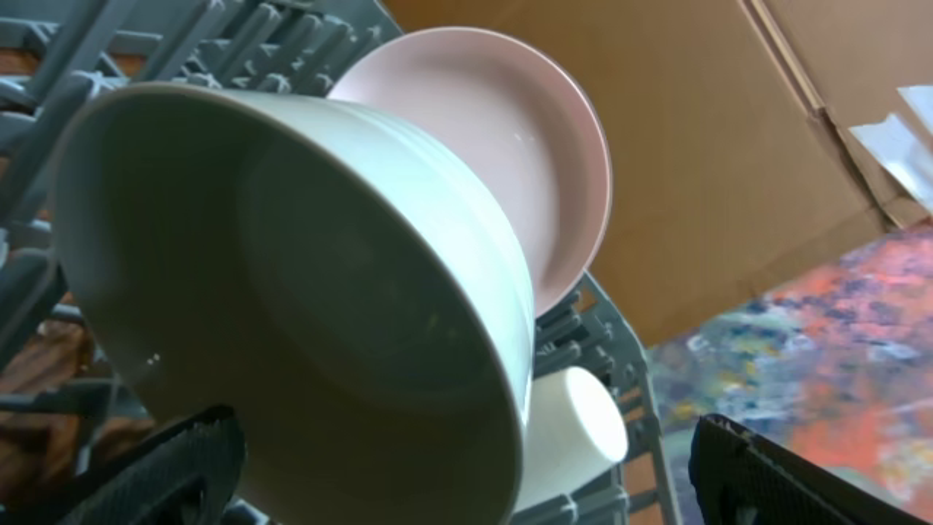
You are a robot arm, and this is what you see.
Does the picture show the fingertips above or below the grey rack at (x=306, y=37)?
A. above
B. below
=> B. below
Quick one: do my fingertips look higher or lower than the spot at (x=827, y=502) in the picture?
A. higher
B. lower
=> A. higher
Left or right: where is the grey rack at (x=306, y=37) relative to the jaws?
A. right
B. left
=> B. left
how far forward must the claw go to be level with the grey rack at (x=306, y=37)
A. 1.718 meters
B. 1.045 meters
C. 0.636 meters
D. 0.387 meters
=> D. 0.387 meters
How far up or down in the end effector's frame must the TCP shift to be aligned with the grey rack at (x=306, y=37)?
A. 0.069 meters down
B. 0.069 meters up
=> B. 0.069 meters up
